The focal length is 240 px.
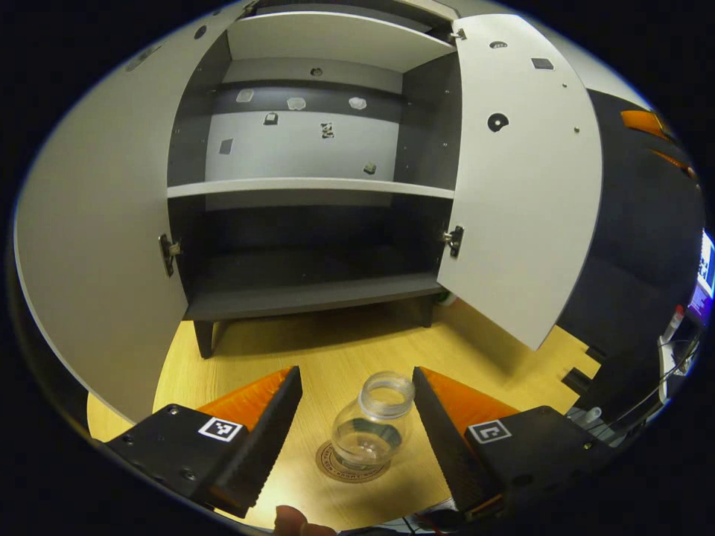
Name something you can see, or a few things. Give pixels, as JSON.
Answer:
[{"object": "coaster", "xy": [331, 467]}, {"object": "glass bottle", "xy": [375, 432]}]

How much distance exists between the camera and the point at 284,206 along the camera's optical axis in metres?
0.513

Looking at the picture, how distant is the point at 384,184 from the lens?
0.319 meters

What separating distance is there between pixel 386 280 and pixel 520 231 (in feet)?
0.806

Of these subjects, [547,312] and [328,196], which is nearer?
[547,312]

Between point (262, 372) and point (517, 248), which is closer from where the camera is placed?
point (517, 248)

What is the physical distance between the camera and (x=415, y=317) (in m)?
0.501

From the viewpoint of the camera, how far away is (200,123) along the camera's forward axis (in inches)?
11.87

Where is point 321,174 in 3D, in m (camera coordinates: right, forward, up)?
(-0.086, 0.524, 0.254)

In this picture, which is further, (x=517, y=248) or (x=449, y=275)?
(x=449, y=275)

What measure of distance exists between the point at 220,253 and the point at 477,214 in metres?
0.533

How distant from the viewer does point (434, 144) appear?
0.415 m

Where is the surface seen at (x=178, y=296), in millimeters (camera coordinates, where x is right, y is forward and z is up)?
(-237, 248, -42)

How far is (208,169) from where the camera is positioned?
1.393 feet

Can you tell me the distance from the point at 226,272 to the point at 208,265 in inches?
2.46

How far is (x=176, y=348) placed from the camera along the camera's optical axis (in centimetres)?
33.1

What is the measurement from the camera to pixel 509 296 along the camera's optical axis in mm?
280

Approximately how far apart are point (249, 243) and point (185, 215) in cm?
22.3
